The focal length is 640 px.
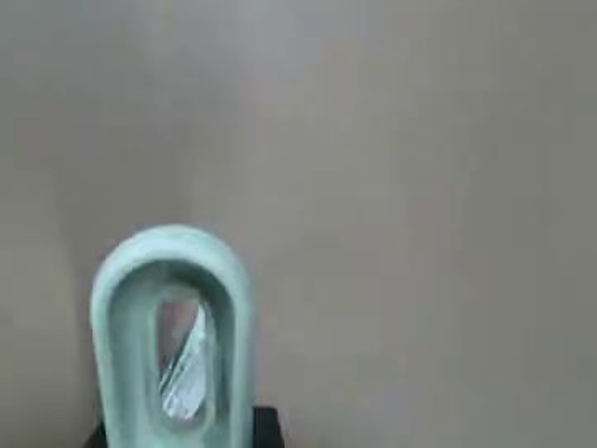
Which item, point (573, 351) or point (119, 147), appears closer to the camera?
point (119, 147)

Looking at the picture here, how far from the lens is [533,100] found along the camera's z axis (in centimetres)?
24.3

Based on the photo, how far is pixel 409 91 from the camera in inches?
9.21

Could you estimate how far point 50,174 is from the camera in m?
0.21

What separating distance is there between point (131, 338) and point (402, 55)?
144mm

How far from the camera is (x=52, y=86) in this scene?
211mm

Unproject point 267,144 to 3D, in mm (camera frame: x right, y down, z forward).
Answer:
(-12, -28, 226)

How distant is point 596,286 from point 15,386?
0.712ft

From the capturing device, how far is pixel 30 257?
21.4cm

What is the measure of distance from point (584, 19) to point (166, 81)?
152 mm

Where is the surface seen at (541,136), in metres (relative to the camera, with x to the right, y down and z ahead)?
(0.088, -0.032, 0.245)

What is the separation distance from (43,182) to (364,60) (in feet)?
0.39

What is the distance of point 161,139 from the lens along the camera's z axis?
21.9cm

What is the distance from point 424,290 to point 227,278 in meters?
0.12

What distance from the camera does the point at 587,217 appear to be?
251 millimetres

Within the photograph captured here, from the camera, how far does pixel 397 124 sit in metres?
0.23

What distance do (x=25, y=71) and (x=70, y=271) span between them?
70mm

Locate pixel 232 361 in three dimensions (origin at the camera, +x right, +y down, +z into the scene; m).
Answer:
(-0.015, 0.031, 0.145)

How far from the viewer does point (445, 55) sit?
0.772 feet

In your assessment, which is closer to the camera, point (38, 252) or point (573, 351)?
point (38, 252)

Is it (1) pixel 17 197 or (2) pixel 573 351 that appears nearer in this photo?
(1) pixel 17 197
